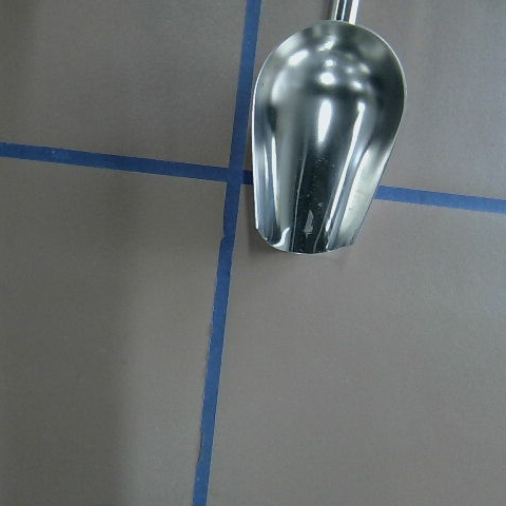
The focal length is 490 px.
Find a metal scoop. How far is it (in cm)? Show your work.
Location: (330, 90)
Edges: (328, 20), (328, 250)
Apparent size = 250 - 20 = 230 px
Real size ≈ 14.5 cm
Depth = focal length * real size / apparent size = 490 * 14.5 / 230 = 30.9 cm
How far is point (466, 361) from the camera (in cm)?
35.9
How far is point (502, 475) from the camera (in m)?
0.36
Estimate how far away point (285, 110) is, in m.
0.32
